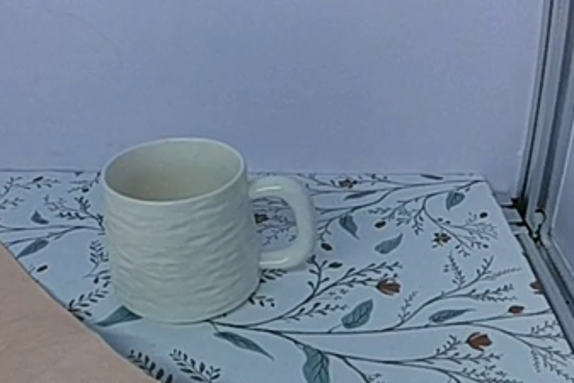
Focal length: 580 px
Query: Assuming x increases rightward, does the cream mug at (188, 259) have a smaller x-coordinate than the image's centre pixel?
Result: yes
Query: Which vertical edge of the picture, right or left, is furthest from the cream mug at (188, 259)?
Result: right
